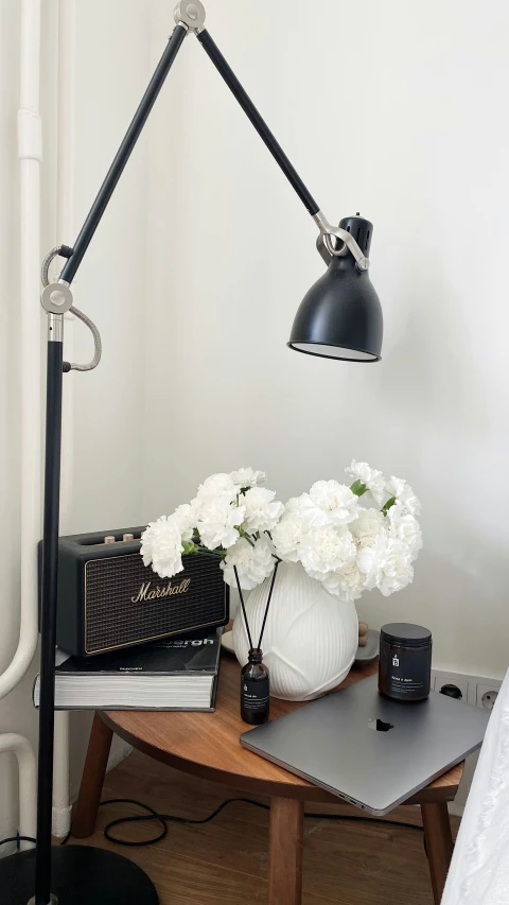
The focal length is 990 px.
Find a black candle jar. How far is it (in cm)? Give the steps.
Pixel: (405, 661)
Opposite edges: (403, 622), (405, 699)
Span in pixels = √((405 - 403)² + (699 - 622)²) = 77 px
Actual span ≈ 11.1 cm
Depth = focal length × actual span / span in pixels = 990 × 11.1 / 77 = 142.7 cm
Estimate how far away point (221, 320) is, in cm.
194.9
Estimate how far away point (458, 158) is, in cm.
174.4
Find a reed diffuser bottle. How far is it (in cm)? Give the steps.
Pixel: (255, 690)
Opposite edges: (255, 647), (255, 725)
Span in pixels = 725 - 647 = 78 px
Actual span ≈ 10.6 cm
Depth = focal length × actual span / span in pixels = 990 × 10.6 / 78 = 134.5 cm
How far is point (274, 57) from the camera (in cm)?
186.5
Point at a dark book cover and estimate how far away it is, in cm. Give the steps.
Pixel: (153, 659)
Opposite edges: (57, 667), (218, 650)
Span in pixels = √((218 - 57)² + (667 - 650)²) = 162 px
Actual span ≈ 23.9 cm
Depth = focal length × actual span / span in pixels = 990 × 23.9 / 162 = 146.1 cm
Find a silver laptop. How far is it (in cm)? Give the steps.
Pixel: (370, 744)
Opposite edges: (245, 746), (483, 737)
Span in pixels = √((483 - 245)² + (746 - 737)²) = 238 px
Actual span ≈ 31.3 cm
Depth = focal length × actual span / span in pixels = 990 × 31.3 / 238 = 130.2 cm
